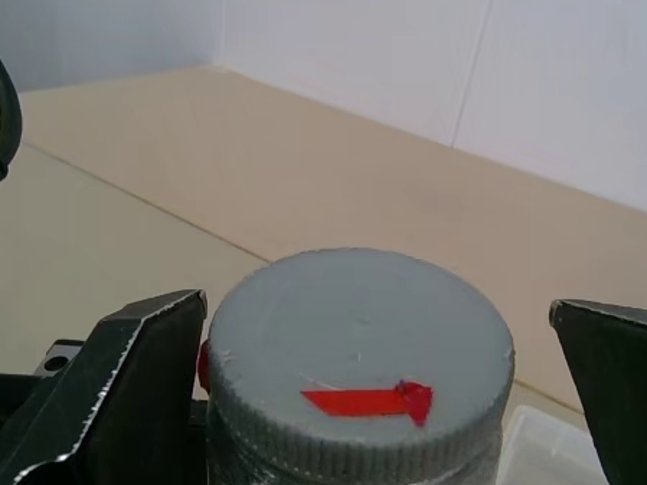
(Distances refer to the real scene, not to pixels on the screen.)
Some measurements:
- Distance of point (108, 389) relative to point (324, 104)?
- 80.3 centimeters.
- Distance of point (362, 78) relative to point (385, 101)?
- 4.6 centimeters.
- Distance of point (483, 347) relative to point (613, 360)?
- 1.9 centimeters.
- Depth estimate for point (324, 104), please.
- 83.5 centimeters.
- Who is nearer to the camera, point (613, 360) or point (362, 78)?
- Point (613, 360).
